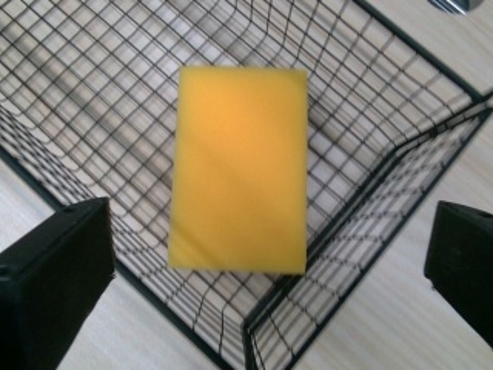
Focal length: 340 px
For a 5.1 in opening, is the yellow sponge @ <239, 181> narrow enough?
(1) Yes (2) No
(1) Yes

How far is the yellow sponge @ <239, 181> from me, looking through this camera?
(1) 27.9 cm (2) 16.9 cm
(2) 16.9 cm

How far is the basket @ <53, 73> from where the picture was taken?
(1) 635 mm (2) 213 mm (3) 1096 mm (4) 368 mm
(2) 213 mm

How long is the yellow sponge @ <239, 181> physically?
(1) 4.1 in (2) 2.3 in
(1) 4.1 in

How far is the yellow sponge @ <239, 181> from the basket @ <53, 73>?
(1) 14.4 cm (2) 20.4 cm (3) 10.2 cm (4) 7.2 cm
(1) 14.4 cm

